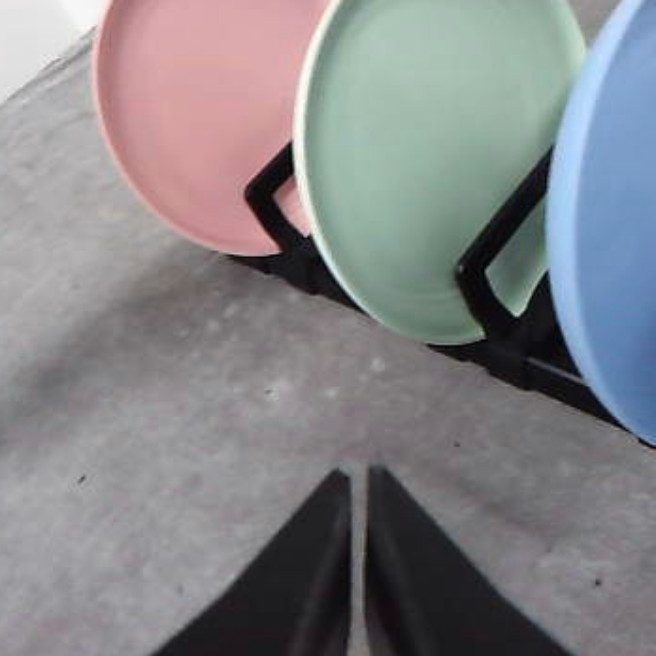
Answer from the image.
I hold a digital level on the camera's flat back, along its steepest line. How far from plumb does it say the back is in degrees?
45°.

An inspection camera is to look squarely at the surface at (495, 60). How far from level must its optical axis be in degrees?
12°.

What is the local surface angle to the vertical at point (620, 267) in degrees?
11°.

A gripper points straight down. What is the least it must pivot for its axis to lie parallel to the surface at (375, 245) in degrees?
15°.

